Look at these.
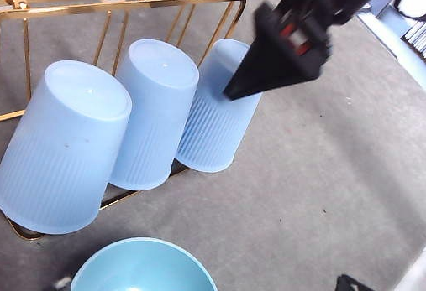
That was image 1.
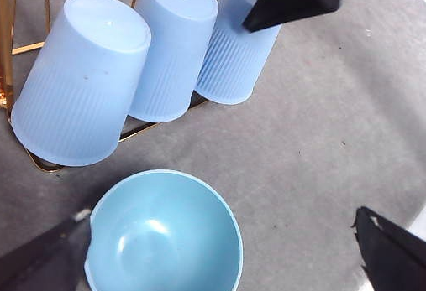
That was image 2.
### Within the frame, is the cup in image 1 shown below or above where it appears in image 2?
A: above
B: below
B

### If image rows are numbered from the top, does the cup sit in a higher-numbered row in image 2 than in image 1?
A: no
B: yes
A

